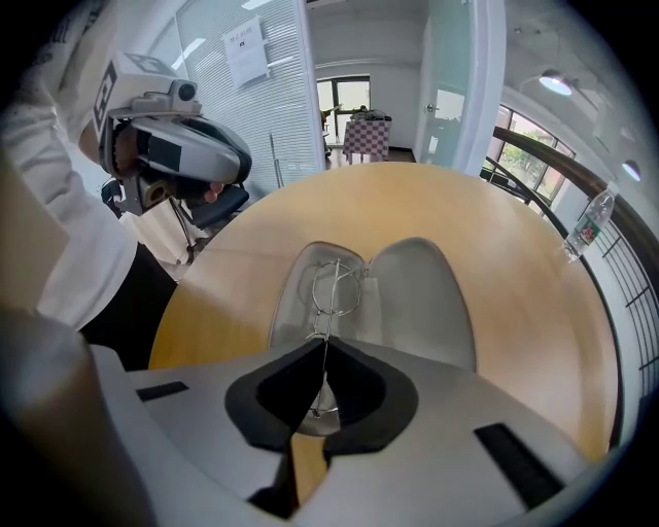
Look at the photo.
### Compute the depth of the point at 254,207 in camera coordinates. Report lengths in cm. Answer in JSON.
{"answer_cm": 34.1}

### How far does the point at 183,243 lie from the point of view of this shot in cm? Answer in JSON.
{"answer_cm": 122.7}

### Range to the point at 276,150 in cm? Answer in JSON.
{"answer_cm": 105.6}

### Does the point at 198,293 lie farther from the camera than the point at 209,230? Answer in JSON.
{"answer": false}

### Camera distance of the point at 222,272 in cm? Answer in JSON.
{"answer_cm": 21.2}

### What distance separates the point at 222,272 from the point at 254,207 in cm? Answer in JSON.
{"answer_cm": 19.5}

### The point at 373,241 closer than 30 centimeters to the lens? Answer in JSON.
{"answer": true}

